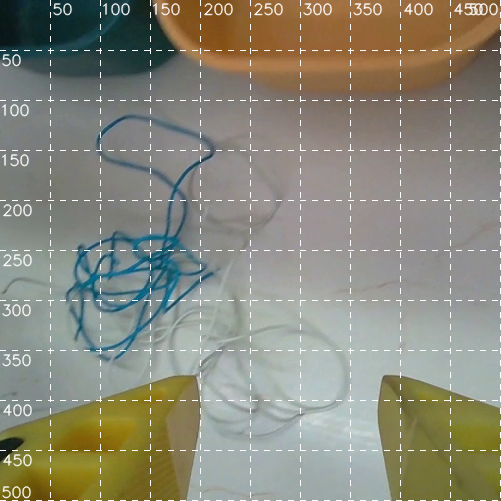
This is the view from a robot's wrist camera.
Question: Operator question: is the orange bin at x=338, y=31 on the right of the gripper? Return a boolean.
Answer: True

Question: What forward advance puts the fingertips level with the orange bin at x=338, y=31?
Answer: 0.182m.

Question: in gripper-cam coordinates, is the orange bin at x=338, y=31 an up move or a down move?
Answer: Up.

